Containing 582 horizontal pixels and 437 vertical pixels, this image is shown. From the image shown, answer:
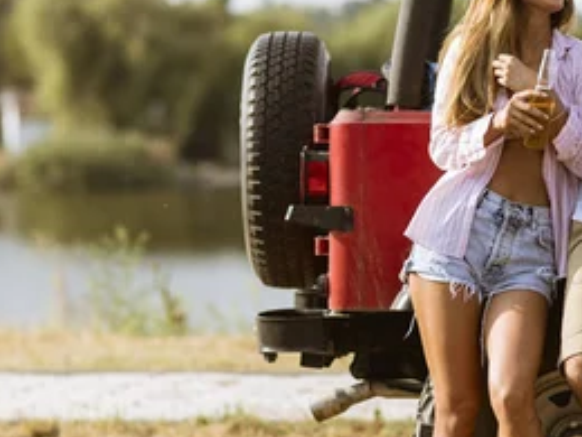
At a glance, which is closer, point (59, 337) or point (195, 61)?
point (59, 337)

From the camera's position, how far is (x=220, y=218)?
32.0 m

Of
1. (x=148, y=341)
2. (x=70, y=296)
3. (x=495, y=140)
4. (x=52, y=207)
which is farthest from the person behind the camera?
(x=52, y=207)

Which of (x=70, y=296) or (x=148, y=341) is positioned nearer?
(x=148, y=341)

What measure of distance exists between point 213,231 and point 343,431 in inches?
905

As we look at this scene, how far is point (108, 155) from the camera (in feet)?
164

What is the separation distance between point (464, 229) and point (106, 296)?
9453 mm

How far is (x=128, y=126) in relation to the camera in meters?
54.5

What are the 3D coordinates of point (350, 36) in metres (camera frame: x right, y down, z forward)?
(1.52, -4.64, 48.96)

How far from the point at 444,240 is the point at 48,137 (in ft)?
157

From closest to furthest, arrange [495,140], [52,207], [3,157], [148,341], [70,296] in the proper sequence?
1. [495,140]
2. [148,341]
3. [70,296]
4. [52,207]
5. [3,157]

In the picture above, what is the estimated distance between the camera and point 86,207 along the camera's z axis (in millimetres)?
41888

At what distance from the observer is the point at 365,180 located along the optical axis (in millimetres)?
5459

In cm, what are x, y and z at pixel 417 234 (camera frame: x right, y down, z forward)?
(34, 4, 513)

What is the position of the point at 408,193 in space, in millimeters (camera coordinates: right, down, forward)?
(336, -71, 5443)

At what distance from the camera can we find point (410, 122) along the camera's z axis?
5433 millimetres

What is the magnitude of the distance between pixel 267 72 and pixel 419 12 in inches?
19.7

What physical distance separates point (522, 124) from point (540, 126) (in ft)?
0.16

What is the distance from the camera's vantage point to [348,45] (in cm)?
4773

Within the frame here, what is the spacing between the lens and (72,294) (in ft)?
60.8

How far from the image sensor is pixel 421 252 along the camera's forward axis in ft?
16.8

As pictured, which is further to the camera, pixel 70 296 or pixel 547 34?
pixel 70 296

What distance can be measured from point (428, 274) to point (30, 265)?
76.0 ft
